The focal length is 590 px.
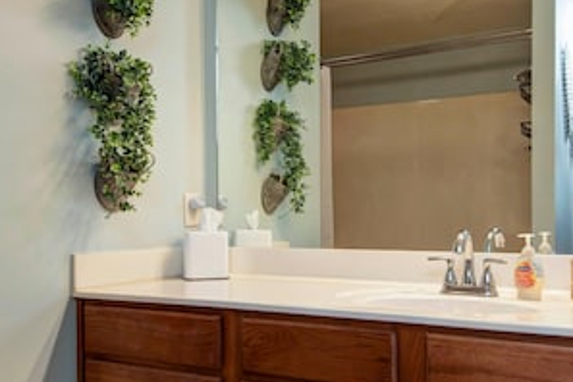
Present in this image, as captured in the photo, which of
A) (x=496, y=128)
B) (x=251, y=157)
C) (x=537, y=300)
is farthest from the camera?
(x=251, y=157)

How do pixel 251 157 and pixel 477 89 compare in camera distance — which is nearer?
pixel 477 89

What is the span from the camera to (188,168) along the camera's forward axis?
86.7 inches

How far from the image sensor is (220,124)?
2.25 m

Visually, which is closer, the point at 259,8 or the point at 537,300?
the point at 537,300

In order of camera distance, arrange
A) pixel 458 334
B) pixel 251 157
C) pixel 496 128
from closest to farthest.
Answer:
pixel 458 334, pixel 496 128, pixel 251 157

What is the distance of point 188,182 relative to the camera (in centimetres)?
220

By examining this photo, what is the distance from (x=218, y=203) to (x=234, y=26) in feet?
2.19

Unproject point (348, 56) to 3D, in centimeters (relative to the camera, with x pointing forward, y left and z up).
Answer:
(199, -22, 45)

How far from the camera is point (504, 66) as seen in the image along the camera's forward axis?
170 centimetres

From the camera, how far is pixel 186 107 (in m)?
2.21

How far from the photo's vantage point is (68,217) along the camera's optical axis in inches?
70.7

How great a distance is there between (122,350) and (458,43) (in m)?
1.34

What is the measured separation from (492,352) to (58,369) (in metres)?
1.26

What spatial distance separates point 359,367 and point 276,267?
0.83 metres

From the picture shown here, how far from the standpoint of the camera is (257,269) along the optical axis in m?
2.12

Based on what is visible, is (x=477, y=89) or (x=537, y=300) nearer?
(x=537, y=300)

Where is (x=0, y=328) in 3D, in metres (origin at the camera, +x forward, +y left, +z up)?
(1.62, 0.74, -0.36)

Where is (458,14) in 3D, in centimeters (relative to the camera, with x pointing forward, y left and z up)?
(179, -54, 54)

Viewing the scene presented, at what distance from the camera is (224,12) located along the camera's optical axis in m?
2.28

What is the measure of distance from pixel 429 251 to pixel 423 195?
177mm

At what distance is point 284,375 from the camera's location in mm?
1400

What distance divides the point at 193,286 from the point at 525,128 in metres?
1.11
